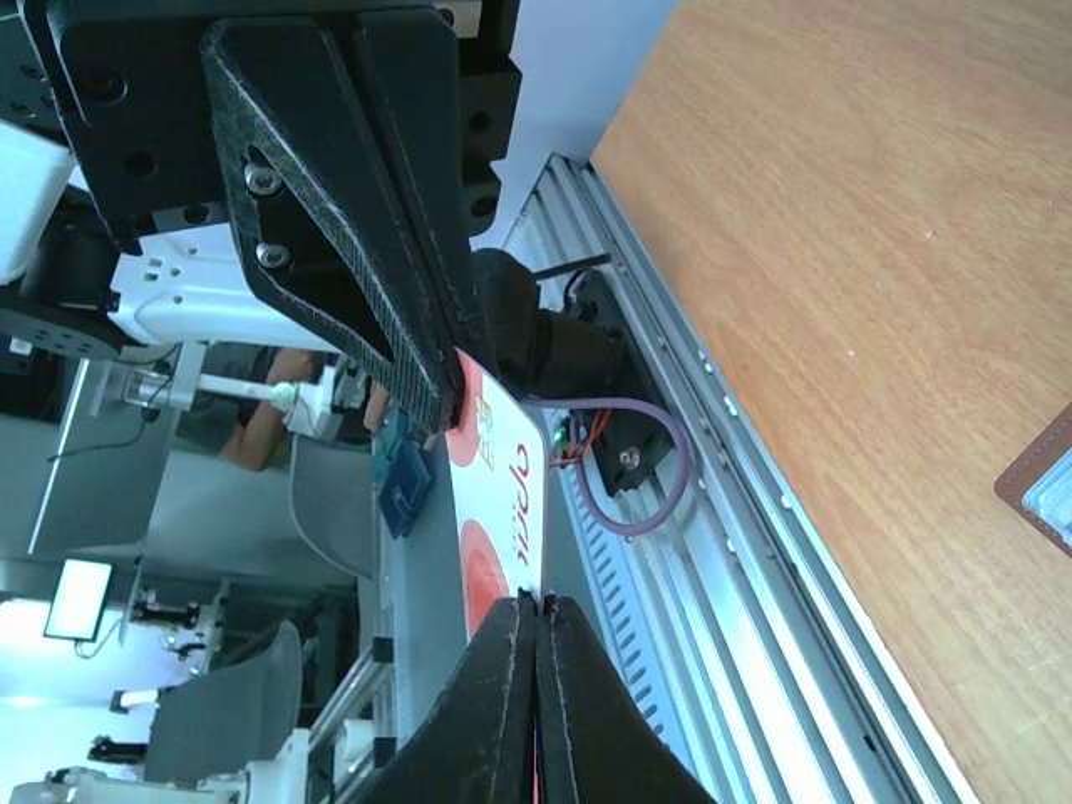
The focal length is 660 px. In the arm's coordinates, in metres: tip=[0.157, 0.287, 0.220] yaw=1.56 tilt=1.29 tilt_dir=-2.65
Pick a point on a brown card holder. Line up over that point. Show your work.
Brown card holder: pixel (1035, 481)
Spot straight below the gripper: (535, 630)
Error right in the image ≈ -0.006 m (measured parallel to the ground, though from here the point appears right of the landing spot)
Error up in the image ≈ 0.073 m
Image right, in the arm's axes = (cos(yaw), sin(yaw)) = (cos(1.56), sin(1.56)) = (0.011, 1.000)
Image up, in the arm's axes = (-sin(yaw), cos(yaw)) = (-1.000, 0.011)
Move = error right × image right + error up × image up = -0.006 × (0.011, 1.000) + 0.073 × (-1.000, 0.011) = (-0.073, -0.005) m
Goal = tip + move = (0.157, 0.287) + (-0.073, -0.005) = (0.084, 0.282) m
Length of the move = √((-0.073)² + (-0.005)²) = 0.073 m
Lined up before the move (within 0.02 m)? 0.073 ≥ 0.02, so no
